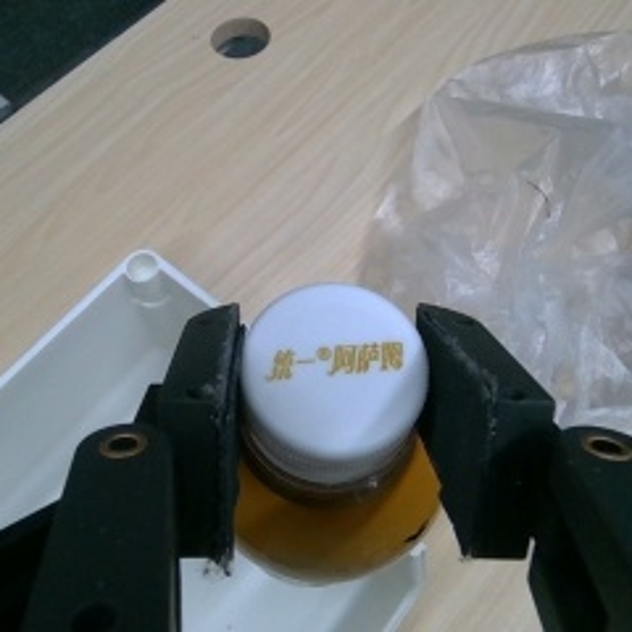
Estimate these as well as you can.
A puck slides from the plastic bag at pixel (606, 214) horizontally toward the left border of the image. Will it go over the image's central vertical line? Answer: Yes.
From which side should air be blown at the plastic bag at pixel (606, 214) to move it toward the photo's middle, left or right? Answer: Right.
